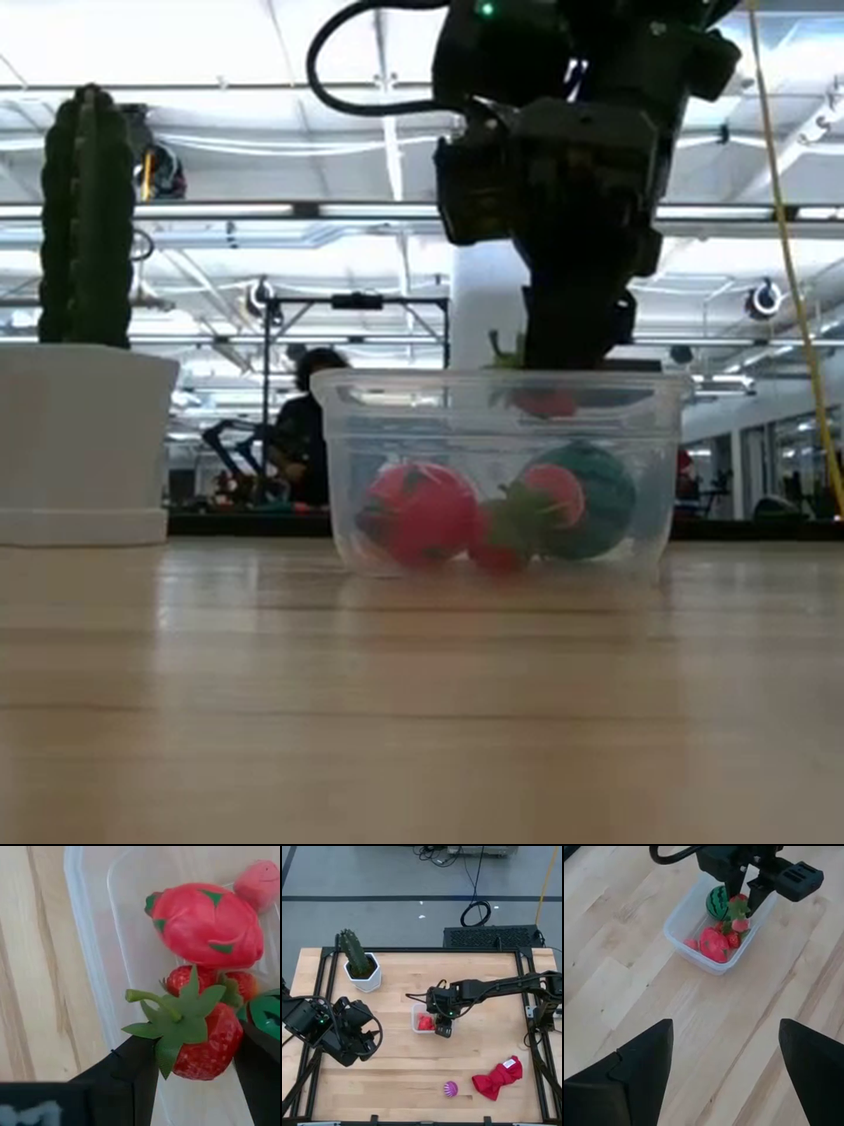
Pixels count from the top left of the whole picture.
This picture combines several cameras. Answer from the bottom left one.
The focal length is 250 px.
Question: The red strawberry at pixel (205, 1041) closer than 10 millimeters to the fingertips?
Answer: no

